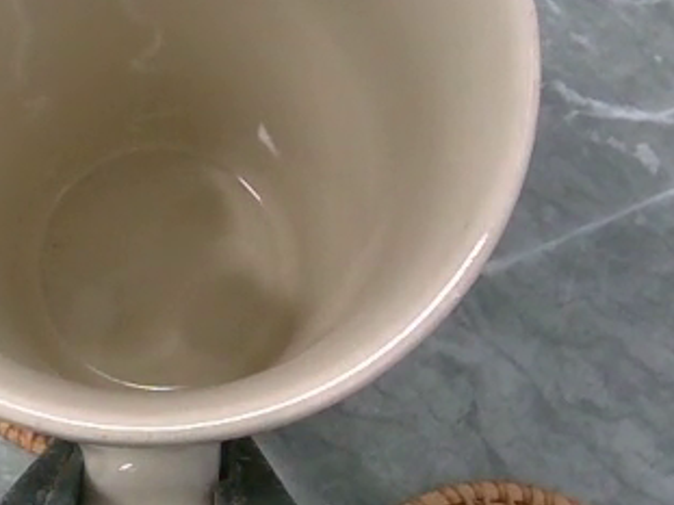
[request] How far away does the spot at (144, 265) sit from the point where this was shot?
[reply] About 206 millimetres.
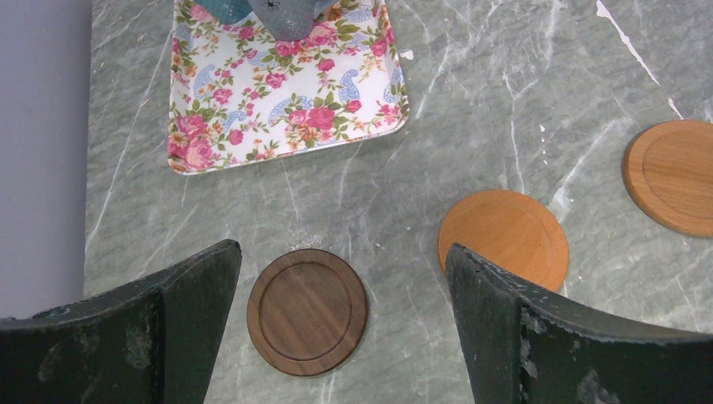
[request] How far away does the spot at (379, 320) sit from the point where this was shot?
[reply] About 262 millimetres.
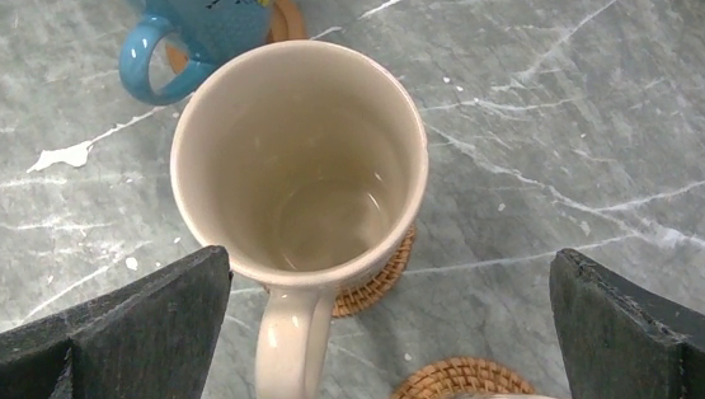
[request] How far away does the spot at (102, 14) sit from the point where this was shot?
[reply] About 386 millimetres.
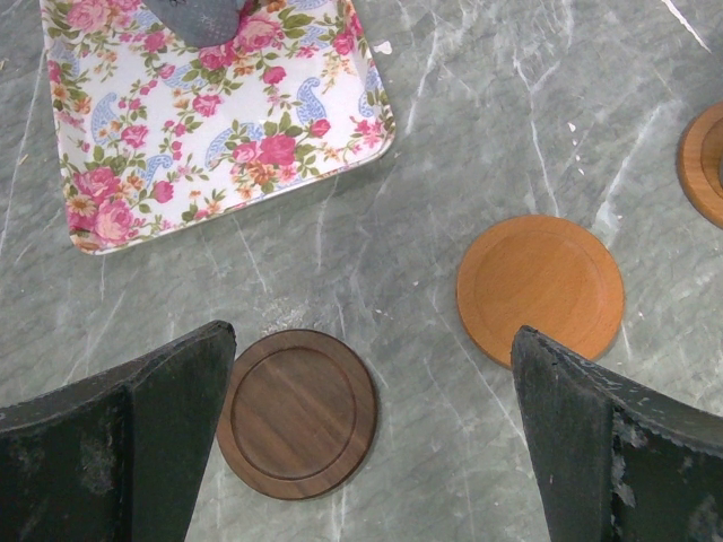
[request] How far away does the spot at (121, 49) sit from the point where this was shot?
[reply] About 364 millimetres.
